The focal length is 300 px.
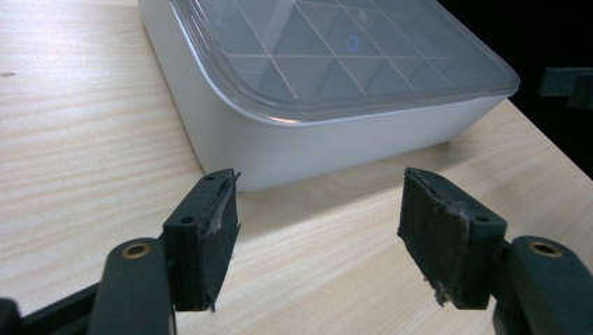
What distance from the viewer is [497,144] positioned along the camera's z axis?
0.397m

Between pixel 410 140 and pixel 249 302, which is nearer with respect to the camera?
pixel 249 302

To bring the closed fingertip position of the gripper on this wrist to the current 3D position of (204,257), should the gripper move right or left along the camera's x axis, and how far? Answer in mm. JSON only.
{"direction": "left", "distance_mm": 31}

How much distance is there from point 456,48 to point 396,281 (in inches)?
10.06

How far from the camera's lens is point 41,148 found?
0.570 feet

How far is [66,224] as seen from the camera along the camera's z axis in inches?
6.16

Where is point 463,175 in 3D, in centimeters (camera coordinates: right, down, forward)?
(17.9, 0.8, 32.4)

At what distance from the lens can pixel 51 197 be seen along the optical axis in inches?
6.34

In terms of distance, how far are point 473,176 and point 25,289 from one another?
0.373 m

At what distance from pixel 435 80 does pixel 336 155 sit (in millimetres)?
129

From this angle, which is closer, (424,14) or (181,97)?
(181,97)

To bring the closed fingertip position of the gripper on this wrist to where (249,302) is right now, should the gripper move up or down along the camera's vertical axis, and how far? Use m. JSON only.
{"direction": "down", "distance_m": 0.068}

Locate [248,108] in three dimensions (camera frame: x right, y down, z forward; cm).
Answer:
(-2.2, -2.7, 13.9)

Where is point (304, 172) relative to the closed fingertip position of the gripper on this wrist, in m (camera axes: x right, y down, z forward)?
(-0.004, -0.004, 0.102)

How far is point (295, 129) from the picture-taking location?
0.507 ft

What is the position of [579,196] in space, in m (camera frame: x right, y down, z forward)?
(0.379, 0.038, 0.404)

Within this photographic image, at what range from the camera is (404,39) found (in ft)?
0.991

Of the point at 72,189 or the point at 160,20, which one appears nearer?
the point at 72,189

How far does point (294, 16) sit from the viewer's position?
254 mm

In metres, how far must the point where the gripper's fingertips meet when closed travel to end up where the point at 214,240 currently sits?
0.049

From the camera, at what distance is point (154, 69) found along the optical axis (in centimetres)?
24.2

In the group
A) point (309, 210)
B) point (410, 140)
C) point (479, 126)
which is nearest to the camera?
point (309, 210)

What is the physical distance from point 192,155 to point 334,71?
0.120 metres

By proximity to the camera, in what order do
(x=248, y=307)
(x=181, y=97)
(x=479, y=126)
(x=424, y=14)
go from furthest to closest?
(x=479, y=126) > (x=424, y=14) > (x=181, y=97) > (x=248, y=307)

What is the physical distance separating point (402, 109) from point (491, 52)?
0.213 metres

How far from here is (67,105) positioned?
196 mm

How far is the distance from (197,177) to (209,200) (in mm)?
130
